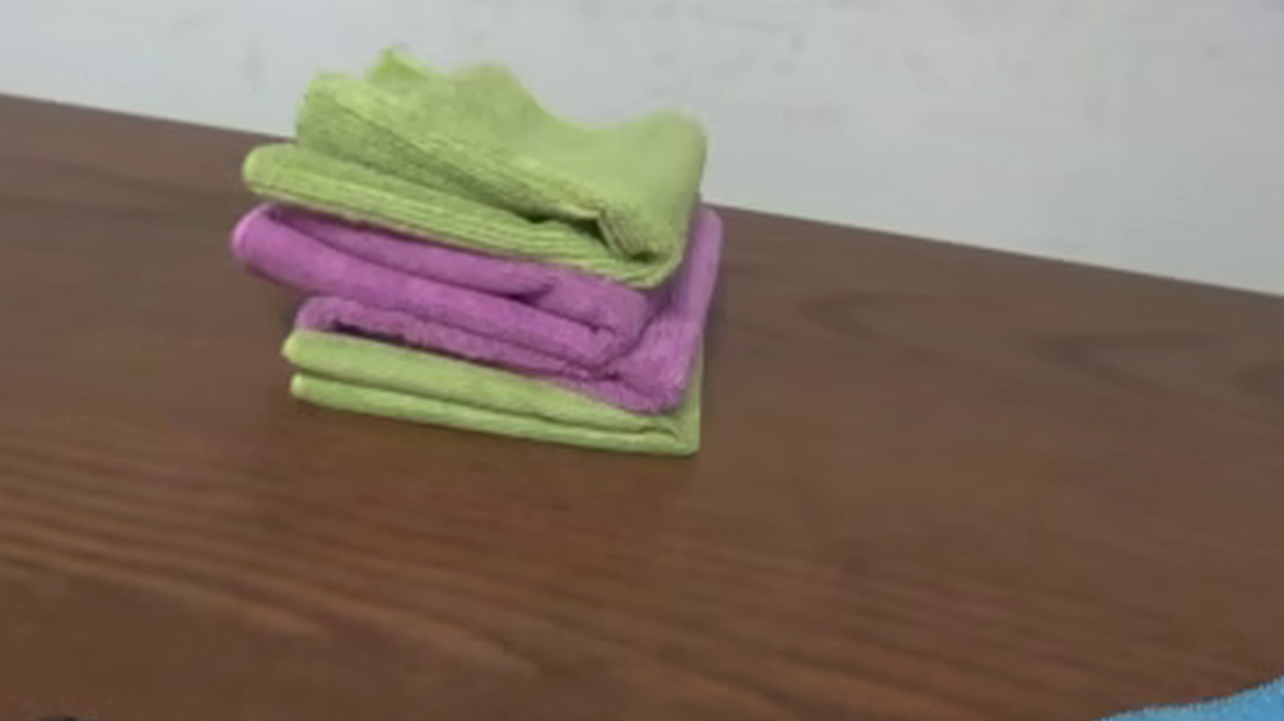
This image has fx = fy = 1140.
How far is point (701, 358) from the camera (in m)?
0.48
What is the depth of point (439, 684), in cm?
31.8
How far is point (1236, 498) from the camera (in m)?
0.44
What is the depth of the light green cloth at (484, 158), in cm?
40.6
